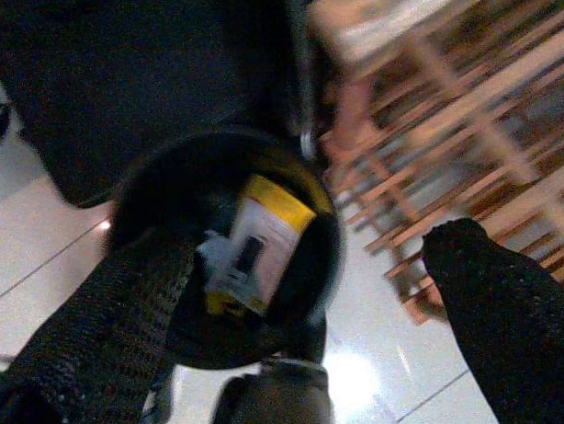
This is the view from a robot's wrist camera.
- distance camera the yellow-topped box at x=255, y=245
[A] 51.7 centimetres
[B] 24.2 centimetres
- [A]
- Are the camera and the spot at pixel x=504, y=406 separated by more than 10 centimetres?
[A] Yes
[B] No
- [B]
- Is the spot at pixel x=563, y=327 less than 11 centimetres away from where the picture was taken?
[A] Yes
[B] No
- [A]
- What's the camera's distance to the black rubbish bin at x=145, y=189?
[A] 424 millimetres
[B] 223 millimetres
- [A]
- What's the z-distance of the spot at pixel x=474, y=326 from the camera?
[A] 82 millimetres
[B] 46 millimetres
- [A]
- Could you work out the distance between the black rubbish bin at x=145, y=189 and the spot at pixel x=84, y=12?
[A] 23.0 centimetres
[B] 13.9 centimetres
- [A]
